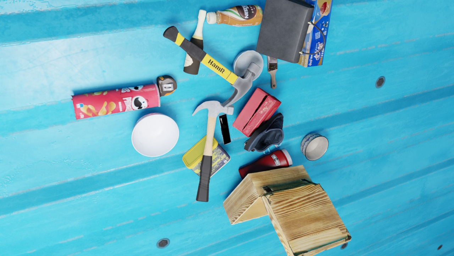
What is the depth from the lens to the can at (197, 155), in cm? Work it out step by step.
Opposite edges: (186, 167), (217, 141)
Real size across the view ≈ 14.1 cm
Apparent size = sqrt((217 - 186)^2 + (167 - 141)^2) = 40 px
Focal length ≈ 330 px
Depth = focal length * real size / apparent size = 330 * 14.1 / 40 = 116.3 cm
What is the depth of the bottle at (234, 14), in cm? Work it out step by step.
Opposite edges: (206, 18), (262, 14)
Real size across the view ≈ 16.8 cm
Apparent size = sqrt((262 - 206)^2 + (18 - 14)^2) = 56 px
Depth = focal length * real size / apparent size = 330 * 16.8 / 56 = 99.0 cm
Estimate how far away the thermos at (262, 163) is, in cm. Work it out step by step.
Opposite edges: (238, 170), (290, 156)
Real size across the view ≈ 21.1 cm
Apparent size = sqrt((290 - 238)^2 + (170 - 156)^2) = 54 px
Depth = focal length * real size / apparent size = 330 * 21.1 / 54 = 128.9 cm
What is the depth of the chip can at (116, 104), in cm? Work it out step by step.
Opposite edges: (73, 107), (159, 94)
Real size across the view ≈ 24.7 cm
Apparent size = sqrt((159 - 73)^2 + (107 - 94)^2) = 87 px
Depth = focal length * real size / apparent size = 330 * 24.7 / 87 = 93.7 cm
